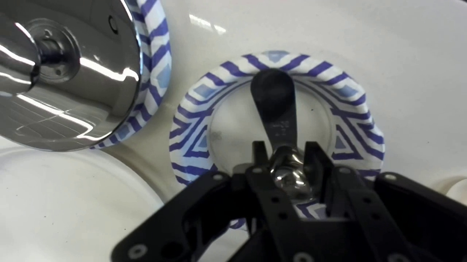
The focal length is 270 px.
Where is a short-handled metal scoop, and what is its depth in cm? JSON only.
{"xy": [273, 88], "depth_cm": 16.5}
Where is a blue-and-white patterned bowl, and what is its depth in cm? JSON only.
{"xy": [355, 151], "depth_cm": 20.2}
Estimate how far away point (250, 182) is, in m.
0.117
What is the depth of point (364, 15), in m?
0.177
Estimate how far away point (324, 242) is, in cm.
8.5
